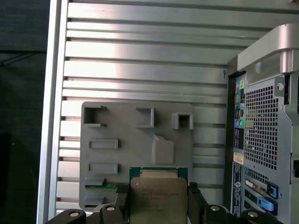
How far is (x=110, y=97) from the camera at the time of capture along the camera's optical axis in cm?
39.9

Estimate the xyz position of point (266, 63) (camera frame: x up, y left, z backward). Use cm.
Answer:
(7.0, -16.8, -29.1)

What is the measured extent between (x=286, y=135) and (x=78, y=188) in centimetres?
36.0

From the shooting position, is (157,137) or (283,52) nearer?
(283,52)

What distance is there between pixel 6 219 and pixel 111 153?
1.282 meters

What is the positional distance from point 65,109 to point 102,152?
4.45 inches

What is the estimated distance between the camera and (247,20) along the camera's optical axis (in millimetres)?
409

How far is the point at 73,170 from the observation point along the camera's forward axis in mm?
391

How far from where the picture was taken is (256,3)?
412 mm

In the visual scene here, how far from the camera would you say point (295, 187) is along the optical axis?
0.744 feet

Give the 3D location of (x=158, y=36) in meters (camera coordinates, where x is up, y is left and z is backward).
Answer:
(0.151, -0.017, -0.405)

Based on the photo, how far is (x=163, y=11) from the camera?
1.337ft

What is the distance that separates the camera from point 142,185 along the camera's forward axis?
0.494ft

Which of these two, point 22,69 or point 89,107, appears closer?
point 89,107

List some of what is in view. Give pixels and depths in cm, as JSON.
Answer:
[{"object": "small flat silvery square cpu", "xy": [158, 202], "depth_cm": 14.9}, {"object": "grey plastic tray", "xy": [112, 127], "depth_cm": 38.9}]

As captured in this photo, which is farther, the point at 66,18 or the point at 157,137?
the point at 66,18

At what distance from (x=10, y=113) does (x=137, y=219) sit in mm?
1388

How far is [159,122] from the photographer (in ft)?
1.285
